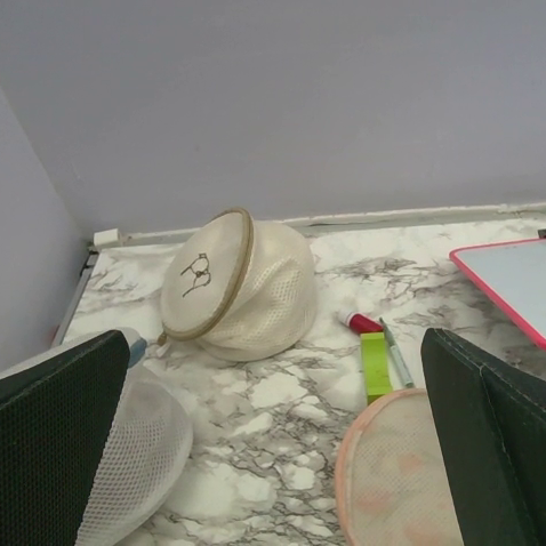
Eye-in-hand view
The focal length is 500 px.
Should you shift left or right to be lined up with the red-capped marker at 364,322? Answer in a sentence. Horizontally, the red-capped marker at 364,322 is offset from the gripper to the right.
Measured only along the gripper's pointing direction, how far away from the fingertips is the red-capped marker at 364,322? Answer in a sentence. Projected onto the approach axis, the distance from the fingertips to the red-capped marker at 364,322 comes to 22.7cm.
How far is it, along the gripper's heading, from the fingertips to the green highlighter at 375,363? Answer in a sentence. Ignoring sideways offset, the green highlighter at 375,363 is ahead of the fingertips along the tool axis by 17.8cm.
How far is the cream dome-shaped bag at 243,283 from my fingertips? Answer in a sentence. From the fingertips, the distance to the cream dome-shaped bag at 243,283 comes to 33.8cm.
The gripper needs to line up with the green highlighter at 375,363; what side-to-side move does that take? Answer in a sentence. The horizontal offset in the image from the tool tip to the green highlighter at 375,363 is 8.8cm to the right.
